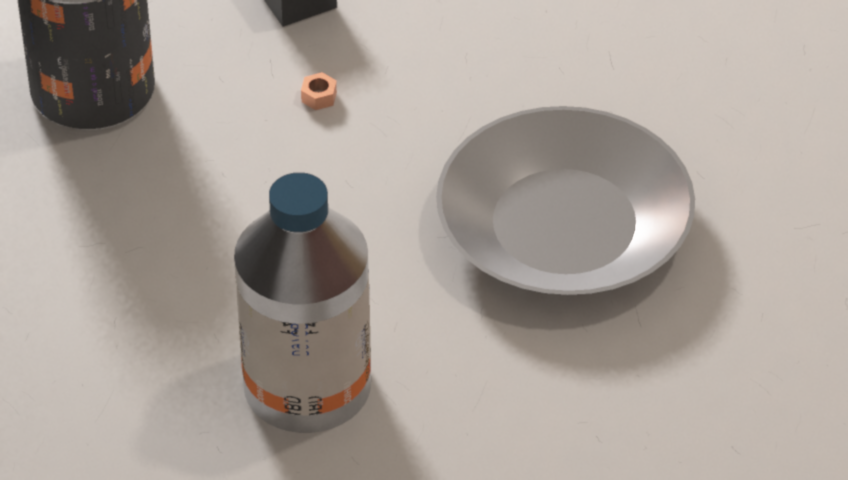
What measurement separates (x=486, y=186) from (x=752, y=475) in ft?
0.806

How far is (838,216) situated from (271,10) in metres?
0.370

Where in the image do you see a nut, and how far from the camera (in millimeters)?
[317,85], 1832 millimeters

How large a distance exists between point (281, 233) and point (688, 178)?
0.285 m

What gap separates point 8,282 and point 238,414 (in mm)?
164

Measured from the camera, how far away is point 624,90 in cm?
183.4

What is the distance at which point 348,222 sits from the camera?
1.608 meters

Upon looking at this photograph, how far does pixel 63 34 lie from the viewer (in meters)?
1.751

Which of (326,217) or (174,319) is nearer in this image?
(326,217)

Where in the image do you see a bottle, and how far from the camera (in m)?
(303,310), 1.585 m

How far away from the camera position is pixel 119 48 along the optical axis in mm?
1769

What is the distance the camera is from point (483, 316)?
5.624 feet

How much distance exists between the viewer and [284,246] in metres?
1.577

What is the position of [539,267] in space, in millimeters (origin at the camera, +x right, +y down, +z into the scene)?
(65, 15, 1733)

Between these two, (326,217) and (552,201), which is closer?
(326,217)

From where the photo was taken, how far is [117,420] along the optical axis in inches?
65.55

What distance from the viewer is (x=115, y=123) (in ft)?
5.932

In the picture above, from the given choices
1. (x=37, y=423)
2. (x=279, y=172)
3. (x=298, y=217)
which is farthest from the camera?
(x=279, y=172)

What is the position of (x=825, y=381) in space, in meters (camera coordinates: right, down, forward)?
(0.218, 0.077, 1.682)
